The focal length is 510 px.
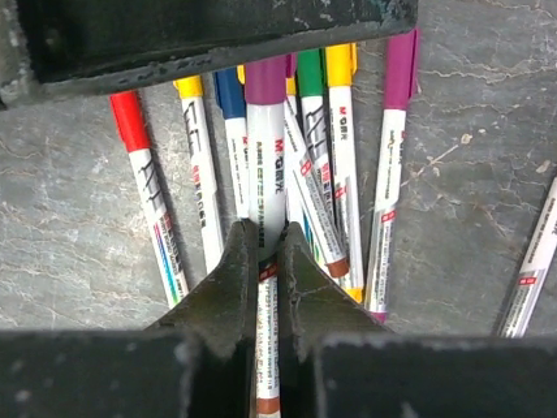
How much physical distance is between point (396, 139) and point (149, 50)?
154mm

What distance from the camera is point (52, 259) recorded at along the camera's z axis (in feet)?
0.855

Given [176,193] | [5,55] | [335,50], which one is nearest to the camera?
[5,55]

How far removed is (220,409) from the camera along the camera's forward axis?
0.152ft

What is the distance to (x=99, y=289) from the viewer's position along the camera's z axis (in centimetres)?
25.9

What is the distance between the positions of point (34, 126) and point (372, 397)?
262 millimetres

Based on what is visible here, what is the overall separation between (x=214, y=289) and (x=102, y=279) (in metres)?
0.182

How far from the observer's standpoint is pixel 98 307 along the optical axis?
0.260 metres

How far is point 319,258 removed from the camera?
22.8cm

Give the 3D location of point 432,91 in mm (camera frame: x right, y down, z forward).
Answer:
(70, -54, 230)

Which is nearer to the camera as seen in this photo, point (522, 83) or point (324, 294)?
point (324, 294)

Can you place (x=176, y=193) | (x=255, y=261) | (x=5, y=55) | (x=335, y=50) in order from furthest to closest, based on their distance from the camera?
(x=176, y=193), (x=335, y=50), (x=255, y=261), (x=5, y=55)

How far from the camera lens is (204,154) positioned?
0.236 m

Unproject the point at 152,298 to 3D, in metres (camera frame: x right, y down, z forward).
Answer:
(-0.063, 0.045, 0.256)

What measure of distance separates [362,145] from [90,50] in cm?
16.7

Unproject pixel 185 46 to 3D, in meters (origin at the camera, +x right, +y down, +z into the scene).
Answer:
(-0.017, -0.030, 0.092)

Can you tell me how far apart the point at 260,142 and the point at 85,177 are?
0.152 meters

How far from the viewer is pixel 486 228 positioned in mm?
233

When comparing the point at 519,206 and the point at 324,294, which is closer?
the point at 324,294

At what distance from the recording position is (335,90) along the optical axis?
225mm

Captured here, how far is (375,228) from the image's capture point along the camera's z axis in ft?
0.758

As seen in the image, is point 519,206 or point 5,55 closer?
point 5,55
